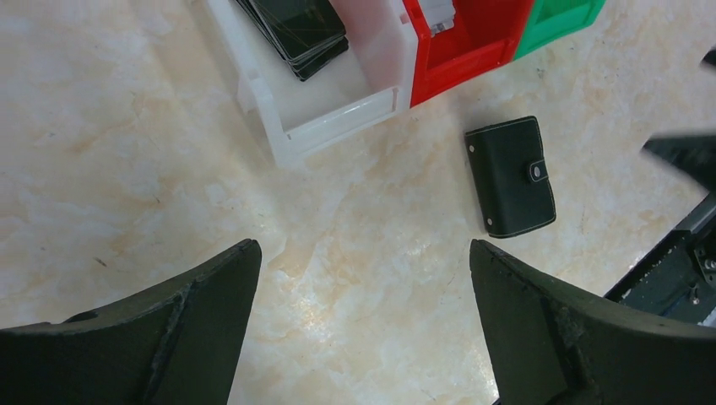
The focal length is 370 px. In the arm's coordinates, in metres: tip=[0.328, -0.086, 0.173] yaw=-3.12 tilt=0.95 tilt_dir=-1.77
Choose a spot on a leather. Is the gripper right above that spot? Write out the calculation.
Leather: pixel (506, 151)
Going straight down, the gripper lands at: (306, 234)
Gap right in the picture ≈ 0.177 m
Gap up in the picture ≈ 0.074 m
Picture right, in the arm's axes = (cos(yaw), sin(yaw)) = (cos(-3.12), sin(-3.12)) = (-1.000, -0.022)
Picture up, in the arm's axes = (-sin(yaw), cos(yaw)) = (0.022, -1.000)
Move = gap right × picture right + gap up × picture up = 0.177 × (-1.000, -0.022) + 0.074 × (0.022, -1.000) = (-0.175, -0.078) m
Target = tip + move = (0.328, -0.086) + (-0.175, -0.078) = (0.153, -0.164) m
Length of the move = √((-0.175)² + (-0.078)²) = 0.192 m
Lined up (within 0.02 m)? 0.192 ≥ 0.02, so no
